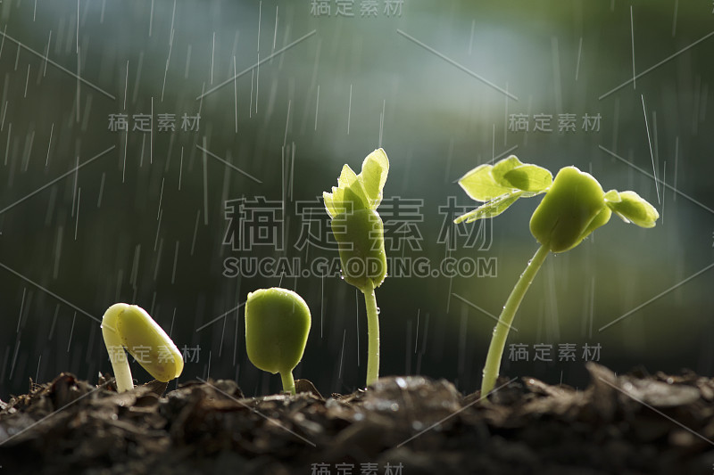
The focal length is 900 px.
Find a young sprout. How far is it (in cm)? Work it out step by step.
Location: (361, 238)
Opposite edges: (367, 156), (370, 382)
Size in pixels = sqrt((370 - 367)^2 + (382 - 156)^2) = 226 px
Actual size: about 4.6 cm
Distance from the camera = focal length * actual size / size in pixels = 900 * 4.6 / 226 = 18.3 cm
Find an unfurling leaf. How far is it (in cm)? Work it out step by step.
Location: (502, 186)
Opposite edges: (454, 220), (547, 170)
Size in pixels = sqrt((547 - 454)^2 + (220 - 170)^2) = 106 px
Actual size: about 2.1 cm
Distance from the camera = focal length * actual size / size in pixels = 900 * 2.1 / 106 = 17.8 cm
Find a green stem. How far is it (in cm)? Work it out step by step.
Location: (508, 319)
Opposite edges: (481, 396), (542, 246)
Size in pixels = sqrt((542 - 481)^2 + (396 - 246)^2) = 162 px
Actual size: about 3.1 cm
Distance from the camera = focal length * actual size / size in pixels = 900 * 3.1 / 162 = 17.2 cm
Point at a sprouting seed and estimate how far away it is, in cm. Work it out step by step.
Location: (547, 223)
Opposite edges: (481, 392), (579, 171)
Size in pixels = sqrt((579 - 481)^2 + (392 - 171)^2) = 242 px
Actual size: about 4.7 cm
Distance from the camera = focal length * actual size / size in pixels = 900 * 4.7 / 242 = 17.5 cm
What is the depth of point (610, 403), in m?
0.148
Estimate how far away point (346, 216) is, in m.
0.182
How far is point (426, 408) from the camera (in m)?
0.150
